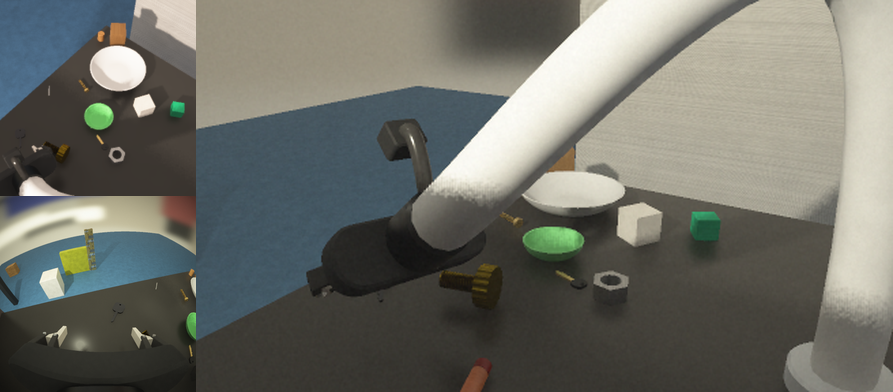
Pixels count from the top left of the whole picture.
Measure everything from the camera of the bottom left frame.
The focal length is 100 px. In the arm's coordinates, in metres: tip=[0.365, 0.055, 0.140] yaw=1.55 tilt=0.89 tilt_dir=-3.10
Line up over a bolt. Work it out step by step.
Bolt: at (185, 298)
Where the gripper would land, going straight down: (101, 342)
Gap right in the picture ≈ 0.265 m
Gap up in the picture ≈ 0.092 m
Picture right, in the arm's axes = (cos(yaw), sin(yaw)) = (cos(1.55), sin(1.55)) = (0.021, 1.000)
Picture up, in the arm's axes = (-sin(yaw), cos(yaw)) = (-1.000, 0.021)
Move = gap right · picture right + gap up · picture up = 0.265 · (0.021, 1.000) + 0.092 · (-1.000, 0.021) = (-0.086, 0.267) m
New position = tip + move = (0.365, 0.055) + (-0.086, 0.267) = (0.279, 0.322) m
Distance to move = √((-0.086)² + 0.267²) = 0.281 m
Already lined up (within 0.02 m)? 0.281 ≥ 0.02, so no
